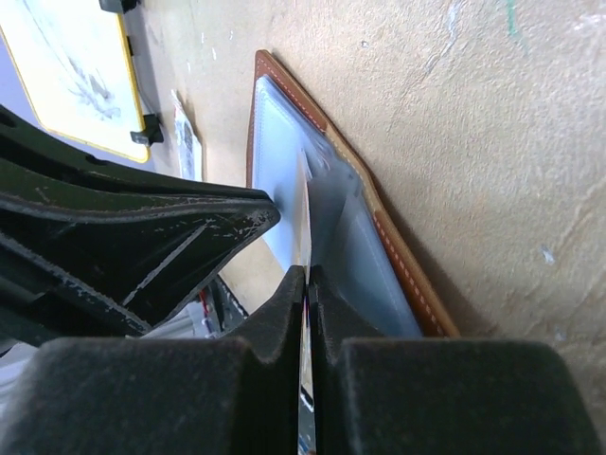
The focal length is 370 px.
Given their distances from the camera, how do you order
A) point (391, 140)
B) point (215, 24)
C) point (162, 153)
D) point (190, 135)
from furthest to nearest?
point (162, 153)
point (190, 135)
point (215, 24)
point (391, 140)

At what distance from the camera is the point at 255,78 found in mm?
181

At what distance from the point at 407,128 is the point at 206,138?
0.235 metres

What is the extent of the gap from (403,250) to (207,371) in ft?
0.318

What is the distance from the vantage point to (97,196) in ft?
0.448

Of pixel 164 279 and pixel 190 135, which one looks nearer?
pixel 164 279

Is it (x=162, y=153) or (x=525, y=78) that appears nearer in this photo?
(x=525, y=78)

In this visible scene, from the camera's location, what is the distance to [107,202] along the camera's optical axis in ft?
0.451

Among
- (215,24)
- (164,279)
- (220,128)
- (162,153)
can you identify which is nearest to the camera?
(164,279)

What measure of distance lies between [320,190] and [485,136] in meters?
0.065

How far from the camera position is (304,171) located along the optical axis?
0.482ft

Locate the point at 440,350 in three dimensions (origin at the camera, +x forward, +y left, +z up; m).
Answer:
(0.034, -0.012, -0.011)

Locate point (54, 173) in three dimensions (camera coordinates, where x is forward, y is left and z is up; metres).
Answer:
(0.141, 0.098, 0.023)

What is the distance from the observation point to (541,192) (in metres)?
0.080

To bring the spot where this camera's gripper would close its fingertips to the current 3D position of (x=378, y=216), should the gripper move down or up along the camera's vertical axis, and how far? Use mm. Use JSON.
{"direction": "up", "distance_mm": 21}

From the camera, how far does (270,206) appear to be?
6.97 inches

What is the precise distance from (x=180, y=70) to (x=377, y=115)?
26.5 centimetres

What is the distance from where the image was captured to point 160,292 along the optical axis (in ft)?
0.559

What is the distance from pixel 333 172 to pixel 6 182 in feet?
0.347

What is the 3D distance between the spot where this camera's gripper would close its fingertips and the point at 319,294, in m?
0.041

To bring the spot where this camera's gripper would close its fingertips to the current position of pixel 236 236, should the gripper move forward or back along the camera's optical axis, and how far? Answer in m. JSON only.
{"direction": "forward", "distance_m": 0.026}

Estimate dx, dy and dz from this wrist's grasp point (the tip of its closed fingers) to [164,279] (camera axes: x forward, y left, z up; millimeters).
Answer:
(18, 64, -5)

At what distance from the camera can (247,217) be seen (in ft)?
0.564

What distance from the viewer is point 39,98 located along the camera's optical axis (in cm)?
51.5

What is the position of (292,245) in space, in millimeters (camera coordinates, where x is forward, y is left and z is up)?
(185, 8, -7)

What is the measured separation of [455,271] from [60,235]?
0.442 feet
